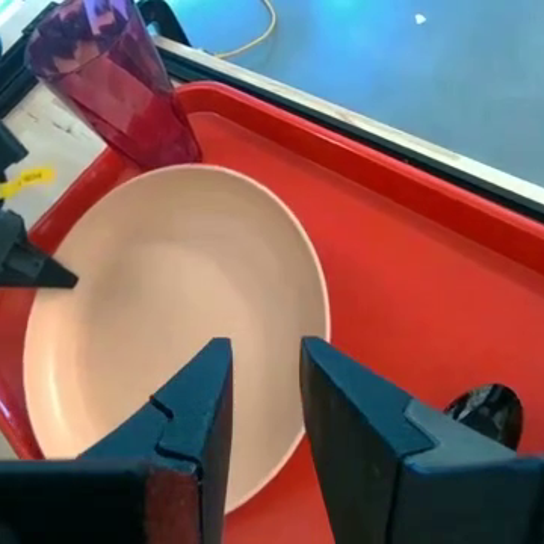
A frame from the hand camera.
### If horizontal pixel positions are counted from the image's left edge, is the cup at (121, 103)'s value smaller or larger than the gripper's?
smaller

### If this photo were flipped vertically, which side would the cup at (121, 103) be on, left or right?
left

